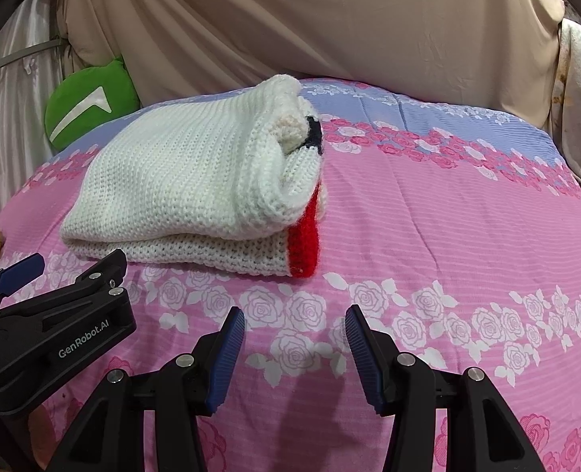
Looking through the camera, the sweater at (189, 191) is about 13.9 centimeters away.
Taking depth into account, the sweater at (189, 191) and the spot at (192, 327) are 8.2 centimeters apart.
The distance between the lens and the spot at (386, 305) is 14.3 centimeters.
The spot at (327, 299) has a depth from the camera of 14.8 centimeters.
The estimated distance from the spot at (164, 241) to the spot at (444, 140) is 41.1 centimeters.
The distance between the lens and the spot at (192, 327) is 13.4 centimeters.
